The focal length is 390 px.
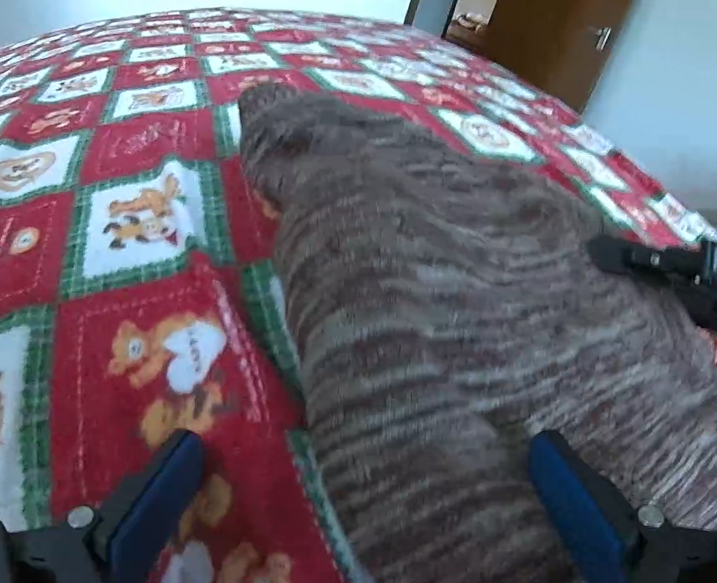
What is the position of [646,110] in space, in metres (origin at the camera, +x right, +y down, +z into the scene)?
(1.564, -1.035, 1.526)

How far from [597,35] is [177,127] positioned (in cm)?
245.9

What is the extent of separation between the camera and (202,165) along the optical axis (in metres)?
0.211

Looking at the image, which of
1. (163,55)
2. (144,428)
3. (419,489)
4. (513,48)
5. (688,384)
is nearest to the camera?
(419,489)

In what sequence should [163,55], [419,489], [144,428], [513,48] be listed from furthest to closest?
[513,48] → [163,55] → [144,428] → [419,489]

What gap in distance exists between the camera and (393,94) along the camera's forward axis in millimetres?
354

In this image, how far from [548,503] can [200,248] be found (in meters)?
0.159

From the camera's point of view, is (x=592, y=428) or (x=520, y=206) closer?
(x=592, y=428)

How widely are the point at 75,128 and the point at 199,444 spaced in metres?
0.282

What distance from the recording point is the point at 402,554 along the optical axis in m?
0.077

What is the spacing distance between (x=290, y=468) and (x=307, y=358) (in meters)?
0.034

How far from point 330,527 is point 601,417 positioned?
0.326ft

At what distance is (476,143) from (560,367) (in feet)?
0.822

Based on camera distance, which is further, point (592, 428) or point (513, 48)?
point (513, 48)

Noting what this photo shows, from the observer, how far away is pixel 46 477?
82 mm

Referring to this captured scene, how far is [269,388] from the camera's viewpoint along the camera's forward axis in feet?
0.406

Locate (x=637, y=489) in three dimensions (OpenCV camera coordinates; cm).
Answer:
(9.8, 6.6, 9.6)

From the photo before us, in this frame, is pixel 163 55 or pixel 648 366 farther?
pixel 163 55

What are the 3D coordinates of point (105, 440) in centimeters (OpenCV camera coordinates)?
(-8.2, 4.6, 9.9)

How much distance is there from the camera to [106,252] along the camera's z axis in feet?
0.505

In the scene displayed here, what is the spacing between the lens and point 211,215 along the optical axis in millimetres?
182

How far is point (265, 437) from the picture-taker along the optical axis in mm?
112

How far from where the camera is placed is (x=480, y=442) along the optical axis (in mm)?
94
